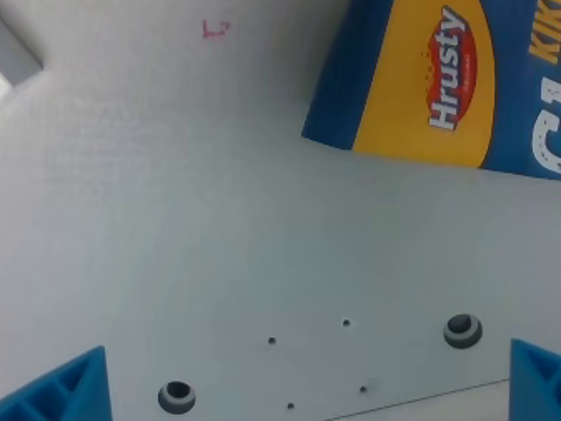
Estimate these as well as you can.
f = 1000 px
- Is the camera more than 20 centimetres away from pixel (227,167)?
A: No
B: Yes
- B: Yes
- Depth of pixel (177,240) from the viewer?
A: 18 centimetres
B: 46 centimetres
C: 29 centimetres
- B: 46 centimetres
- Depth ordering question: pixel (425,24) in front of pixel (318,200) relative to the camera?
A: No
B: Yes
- B: Yes
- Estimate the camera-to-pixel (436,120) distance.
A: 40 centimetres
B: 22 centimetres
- A: 40 centimetres
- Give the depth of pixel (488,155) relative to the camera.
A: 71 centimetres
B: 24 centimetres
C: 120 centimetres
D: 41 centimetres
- D: 41 centimetres
